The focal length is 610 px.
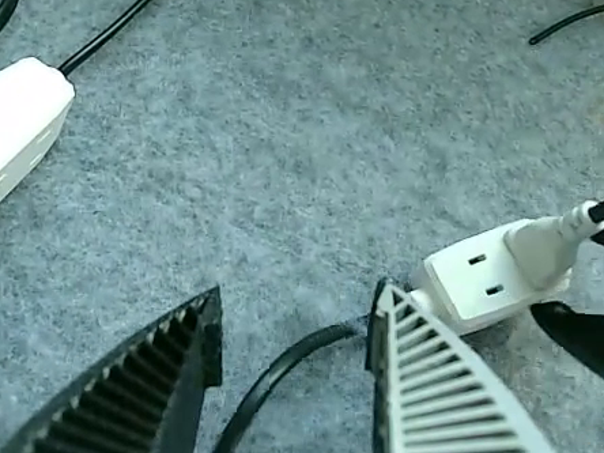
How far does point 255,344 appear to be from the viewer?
0.645 ft

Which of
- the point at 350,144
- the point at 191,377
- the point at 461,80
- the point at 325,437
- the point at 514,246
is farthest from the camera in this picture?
the point at 461,80

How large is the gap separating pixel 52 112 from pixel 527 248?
158 millimetres

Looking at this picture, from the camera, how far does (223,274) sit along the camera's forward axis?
0.662 ft

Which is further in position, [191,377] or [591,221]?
[591,221]

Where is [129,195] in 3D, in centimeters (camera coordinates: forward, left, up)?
(20.0, 5.7, 1.0)

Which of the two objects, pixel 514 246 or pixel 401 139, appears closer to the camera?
pixel 514 246

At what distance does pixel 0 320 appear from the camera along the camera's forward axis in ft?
0.563

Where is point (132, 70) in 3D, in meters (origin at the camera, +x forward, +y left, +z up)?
(0.218, 0.061, 0.057)

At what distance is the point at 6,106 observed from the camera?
16.2 cm

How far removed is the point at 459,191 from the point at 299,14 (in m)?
0.099

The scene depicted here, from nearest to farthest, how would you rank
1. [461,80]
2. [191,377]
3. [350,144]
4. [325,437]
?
[191,377], [325,437], [350,144], [461,80]

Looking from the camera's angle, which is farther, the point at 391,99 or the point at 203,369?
the point at 391,99

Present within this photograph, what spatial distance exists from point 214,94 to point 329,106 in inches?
1.87

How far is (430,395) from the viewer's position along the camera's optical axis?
3.86 inches

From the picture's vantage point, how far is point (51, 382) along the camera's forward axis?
0.170 metres

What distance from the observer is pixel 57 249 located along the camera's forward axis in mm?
185

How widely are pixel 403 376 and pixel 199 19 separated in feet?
0.592

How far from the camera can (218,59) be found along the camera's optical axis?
0.234 metres

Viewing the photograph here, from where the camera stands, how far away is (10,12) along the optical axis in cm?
20.2

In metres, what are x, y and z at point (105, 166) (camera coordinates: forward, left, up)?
(0.200, 0.065, 0.020)

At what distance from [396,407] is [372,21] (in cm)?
21.3

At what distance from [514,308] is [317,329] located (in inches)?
2.72
